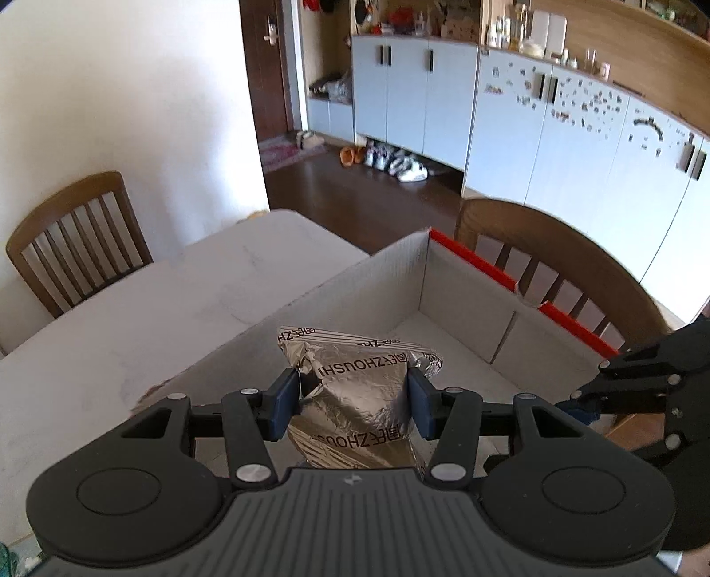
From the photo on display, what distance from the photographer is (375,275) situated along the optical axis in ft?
0.891

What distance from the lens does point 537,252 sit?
46.7 cm

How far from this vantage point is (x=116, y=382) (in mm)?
297

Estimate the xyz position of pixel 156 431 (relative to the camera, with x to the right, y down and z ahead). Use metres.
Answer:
(-0.055, 0.038, 0.077)

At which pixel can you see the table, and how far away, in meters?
(185, 299), 0.383 meters

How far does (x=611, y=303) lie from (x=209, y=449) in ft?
1.737

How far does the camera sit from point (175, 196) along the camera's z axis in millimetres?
1022

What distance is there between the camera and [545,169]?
1434mm

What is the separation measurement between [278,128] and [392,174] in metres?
1.307

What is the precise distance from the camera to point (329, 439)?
13.2 centimetres

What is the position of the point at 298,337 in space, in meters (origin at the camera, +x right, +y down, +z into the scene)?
(-0.027, 0.021, 0.170)

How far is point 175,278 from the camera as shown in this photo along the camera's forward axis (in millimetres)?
409

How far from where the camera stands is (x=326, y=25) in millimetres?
2148

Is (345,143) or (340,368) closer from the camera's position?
(340,368)

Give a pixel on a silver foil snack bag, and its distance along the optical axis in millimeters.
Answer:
[360, 400], 132 millimeters

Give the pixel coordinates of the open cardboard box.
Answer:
(400, 271)

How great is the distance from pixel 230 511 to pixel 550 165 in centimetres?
185.6

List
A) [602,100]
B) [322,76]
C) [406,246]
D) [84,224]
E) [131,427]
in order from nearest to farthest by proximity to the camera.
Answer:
[131,427] < [406,246] < [84,224] < [602,100] < [322,76]

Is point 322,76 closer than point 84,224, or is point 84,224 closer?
point 84,224

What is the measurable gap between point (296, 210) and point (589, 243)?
1742 mm
